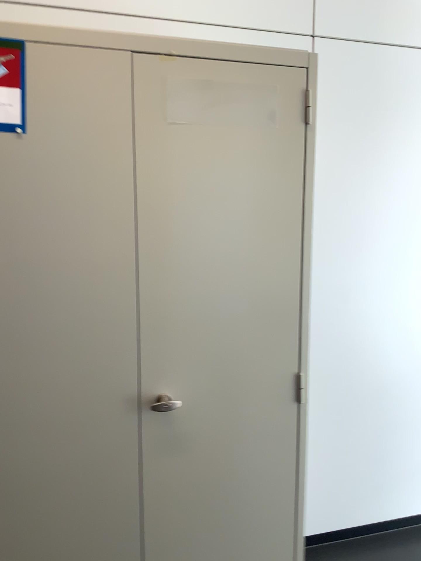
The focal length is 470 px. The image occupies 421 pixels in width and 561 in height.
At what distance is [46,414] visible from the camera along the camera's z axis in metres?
1.20

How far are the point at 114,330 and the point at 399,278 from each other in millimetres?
1344

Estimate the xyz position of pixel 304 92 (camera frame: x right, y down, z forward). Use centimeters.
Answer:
(25, -51, 127)

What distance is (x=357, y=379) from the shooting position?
2.04 m

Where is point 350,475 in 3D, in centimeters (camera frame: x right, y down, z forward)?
(62, 88, 210)

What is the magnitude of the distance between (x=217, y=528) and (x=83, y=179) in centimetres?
106

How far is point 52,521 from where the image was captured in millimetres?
1241

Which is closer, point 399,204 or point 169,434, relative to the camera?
point 169,434

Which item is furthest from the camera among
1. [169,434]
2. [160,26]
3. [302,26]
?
[302,26]

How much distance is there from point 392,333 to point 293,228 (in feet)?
3.30

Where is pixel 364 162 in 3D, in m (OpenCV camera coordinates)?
(0.62, -0.48, 1.91)

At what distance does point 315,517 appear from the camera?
6.81 feet

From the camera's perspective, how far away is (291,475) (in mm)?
1421

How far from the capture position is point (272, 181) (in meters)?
1.28

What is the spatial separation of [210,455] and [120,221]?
71 cm

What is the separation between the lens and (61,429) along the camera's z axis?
1.22 m

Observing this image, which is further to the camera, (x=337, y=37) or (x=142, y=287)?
(x=337, y=37)

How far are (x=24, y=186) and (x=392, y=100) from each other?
1.52 meters

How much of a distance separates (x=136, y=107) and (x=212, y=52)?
0.25m

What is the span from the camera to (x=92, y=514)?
1.27 m

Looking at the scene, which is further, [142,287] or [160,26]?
[160,26]

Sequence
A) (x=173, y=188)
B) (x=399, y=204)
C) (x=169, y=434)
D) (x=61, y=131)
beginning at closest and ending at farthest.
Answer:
(x=61, y=131) < (x=173, y=188) < (x=169, y=434) < (x=399, y=204)

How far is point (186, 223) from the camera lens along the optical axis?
1.24m
